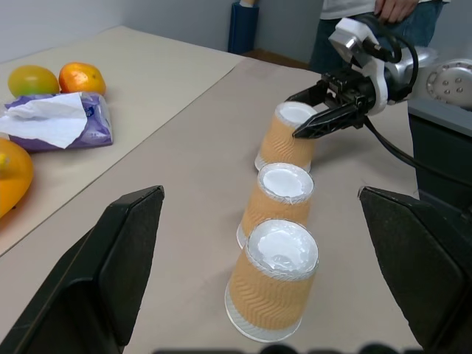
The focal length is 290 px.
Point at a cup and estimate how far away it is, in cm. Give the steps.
Location: (269, 285)
Edges: (233, 268), (309, 292)
Span in the image = sqrt((309 - 233)**2 + (292 - 268)**2) = 80 px
True span ~ 5.8 cm
Distance from the camera = focal length * true span / span in the image = 290 * 5.8 / 80 = 21.0 cm
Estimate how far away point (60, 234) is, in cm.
29.1
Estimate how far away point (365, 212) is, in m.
0.10
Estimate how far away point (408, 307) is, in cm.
7.6
